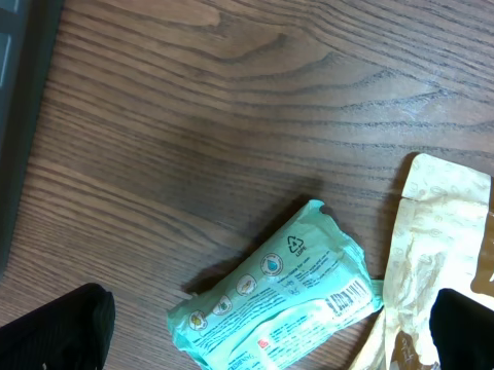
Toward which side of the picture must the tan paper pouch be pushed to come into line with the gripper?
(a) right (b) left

b

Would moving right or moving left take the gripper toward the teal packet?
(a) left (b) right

b

